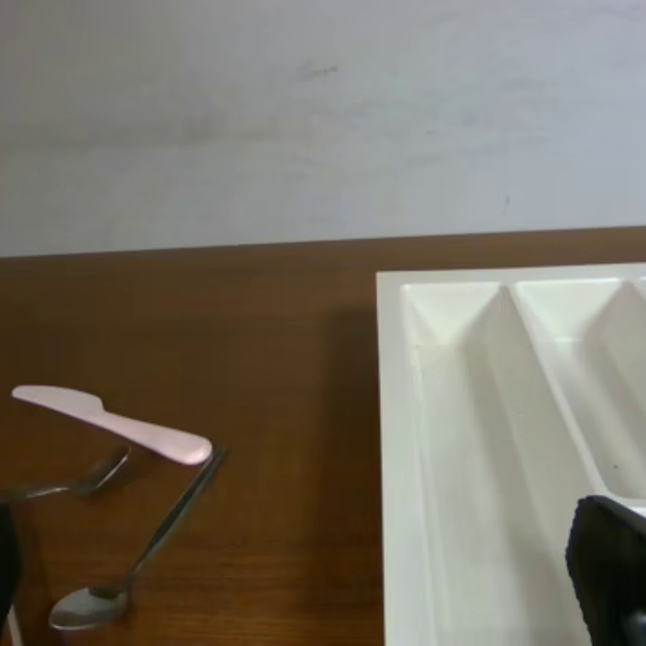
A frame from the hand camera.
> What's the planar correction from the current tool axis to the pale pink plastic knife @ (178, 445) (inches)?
3 in left / 6 in down
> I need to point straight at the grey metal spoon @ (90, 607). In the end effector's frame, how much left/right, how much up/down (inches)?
4 in left / 6 in down
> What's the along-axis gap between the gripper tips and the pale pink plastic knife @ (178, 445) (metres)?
0.22 m
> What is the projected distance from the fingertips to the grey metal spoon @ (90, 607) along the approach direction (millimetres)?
111 mm
